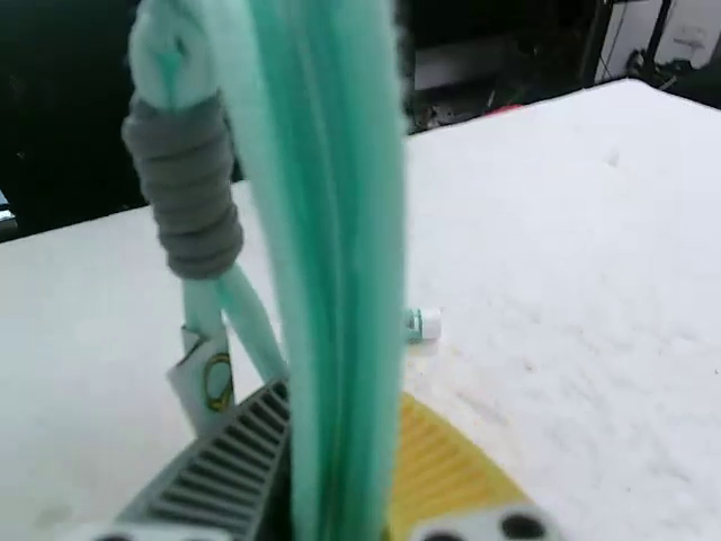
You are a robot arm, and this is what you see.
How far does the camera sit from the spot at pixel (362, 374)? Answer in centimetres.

approximately 8.3 centimetres

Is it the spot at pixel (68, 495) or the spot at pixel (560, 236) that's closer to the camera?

the spot at pixel (68, 495)

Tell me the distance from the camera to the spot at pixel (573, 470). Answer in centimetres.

approximately 26.5 centimetres

